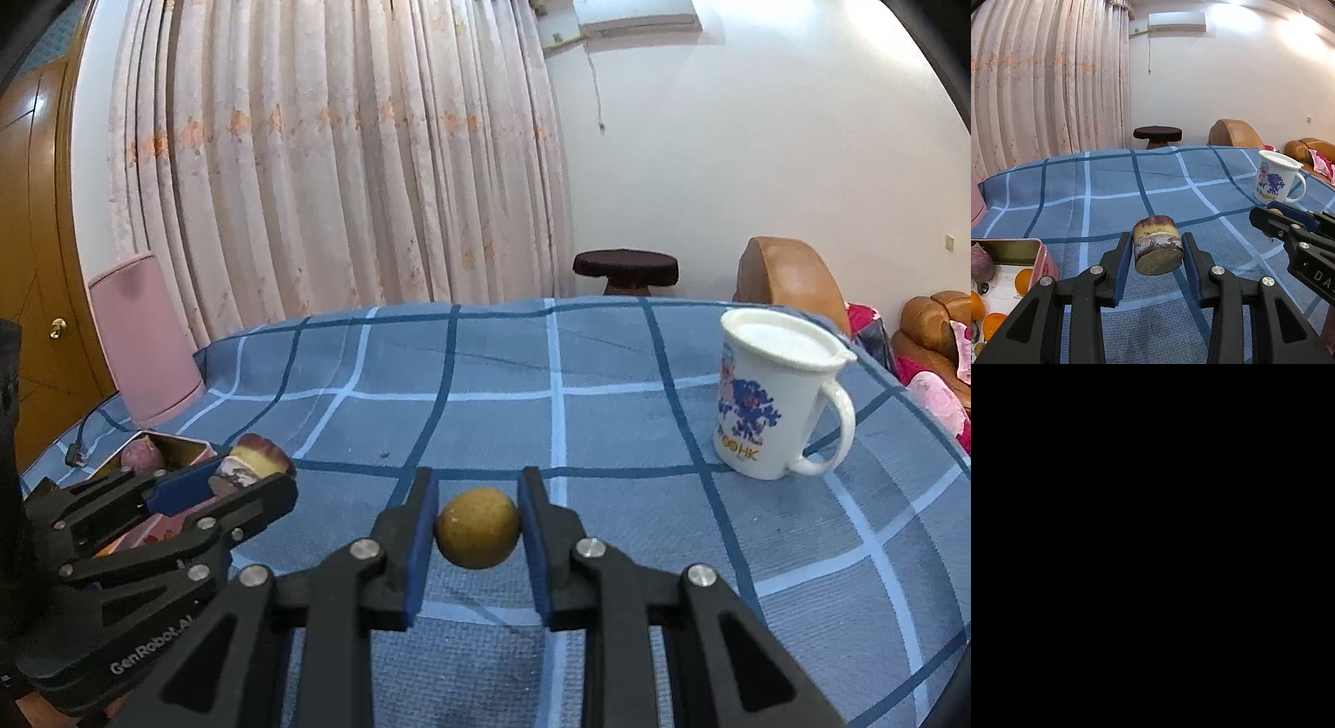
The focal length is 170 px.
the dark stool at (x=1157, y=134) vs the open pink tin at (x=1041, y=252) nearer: The open pink tin
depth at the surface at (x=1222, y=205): 29.0 cm
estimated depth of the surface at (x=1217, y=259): 18.4 cm
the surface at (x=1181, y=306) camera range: 13.3 cm
